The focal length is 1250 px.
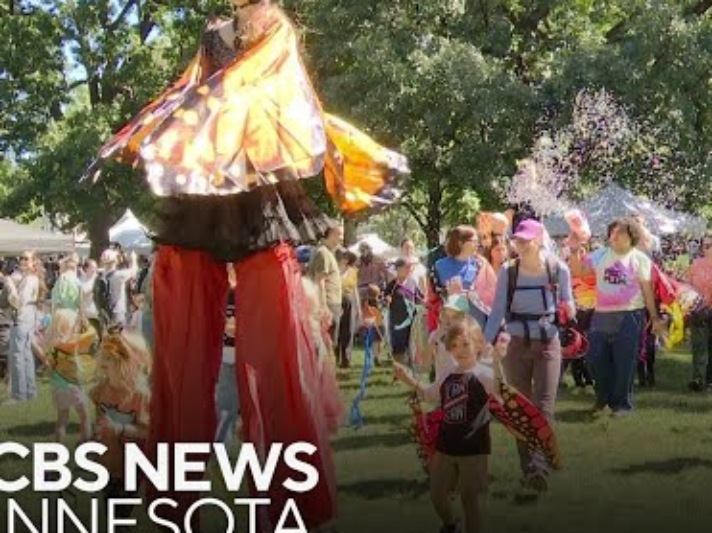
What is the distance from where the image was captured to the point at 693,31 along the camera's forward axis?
17408 mm

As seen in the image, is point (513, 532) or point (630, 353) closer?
point (513, 532)

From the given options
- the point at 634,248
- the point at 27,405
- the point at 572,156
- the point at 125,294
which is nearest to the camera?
the point at 634,248

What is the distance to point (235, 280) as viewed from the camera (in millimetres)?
3962

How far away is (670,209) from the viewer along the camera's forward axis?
675 inches

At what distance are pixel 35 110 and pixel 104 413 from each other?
1568 cm

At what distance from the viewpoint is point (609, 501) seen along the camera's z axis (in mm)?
6293

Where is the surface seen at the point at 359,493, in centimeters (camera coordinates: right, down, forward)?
(2, 118, 650)

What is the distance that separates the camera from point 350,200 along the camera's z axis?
418 centimetres

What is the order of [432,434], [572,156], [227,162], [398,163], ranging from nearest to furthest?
[227,162] < [398,163] < [432,434] < [572,156]

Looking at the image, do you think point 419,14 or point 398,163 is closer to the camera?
point 398,163

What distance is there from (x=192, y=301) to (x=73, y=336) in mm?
4005

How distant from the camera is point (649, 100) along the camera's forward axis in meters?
16.9

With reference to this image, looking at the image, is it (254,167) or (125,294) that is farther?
(125,294)

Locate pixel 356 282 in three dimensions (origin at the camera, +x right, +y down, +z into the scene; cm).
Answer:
(0, 18, 1349)

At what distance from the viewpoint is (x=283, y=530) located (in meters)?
4.03

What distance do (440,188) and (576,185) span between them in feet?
6.06

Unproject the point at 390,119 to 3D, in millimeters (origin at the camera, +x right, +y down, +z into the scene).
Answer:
(445, -1901, 16239)

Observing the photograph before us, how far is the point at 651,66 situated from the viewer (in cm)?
1721

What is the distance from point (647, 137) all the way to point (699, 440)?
9.34 meters

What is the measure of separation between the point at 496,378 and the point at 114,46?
1387 centimetres

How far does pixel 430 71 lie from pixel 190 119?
42.3 ft

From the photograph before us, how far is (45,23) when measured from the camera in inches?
767
